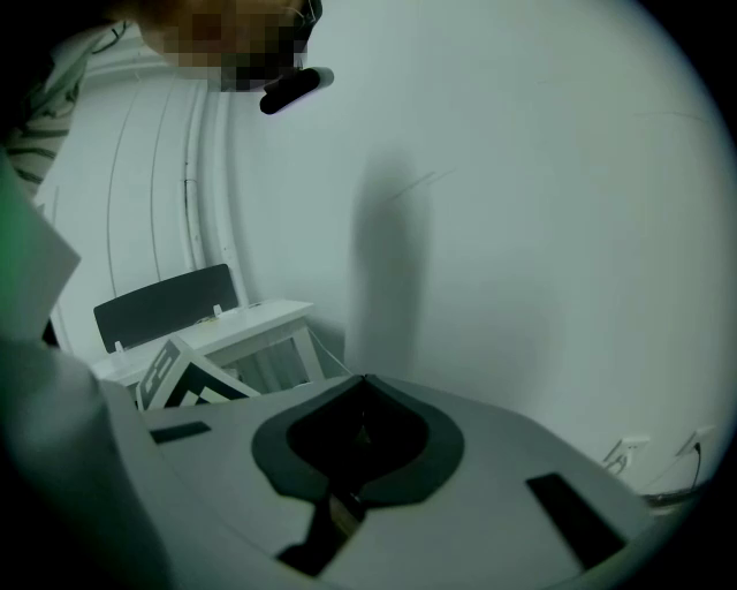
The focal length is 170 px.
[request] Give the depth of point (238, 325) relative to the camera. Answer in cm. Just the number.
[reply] 42
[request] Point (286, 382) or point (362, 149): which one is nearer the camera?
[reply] point (362, 149)
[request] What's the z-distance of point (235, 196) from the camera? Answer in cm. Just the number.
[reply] 84
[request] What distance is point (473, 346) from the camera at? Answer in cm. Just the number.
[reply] 33
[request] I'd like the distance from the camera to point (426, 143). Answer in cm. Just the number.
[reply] 26
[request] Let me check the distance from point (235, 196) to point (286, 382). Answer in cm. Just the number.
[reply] 119
